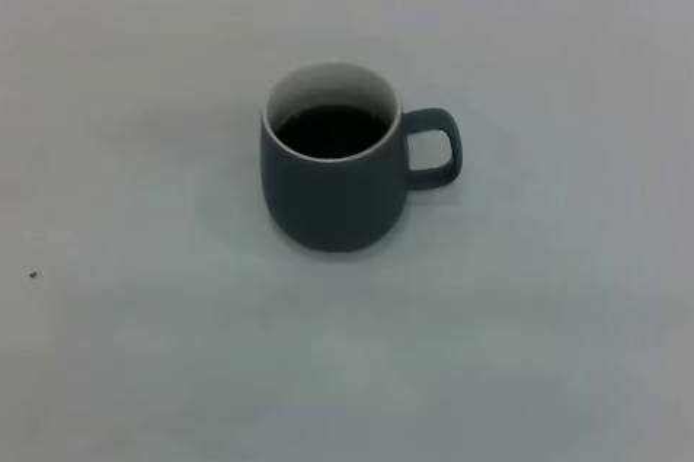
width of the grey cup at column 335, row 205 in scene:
4 in.
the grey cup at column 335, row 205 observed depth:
21 in.
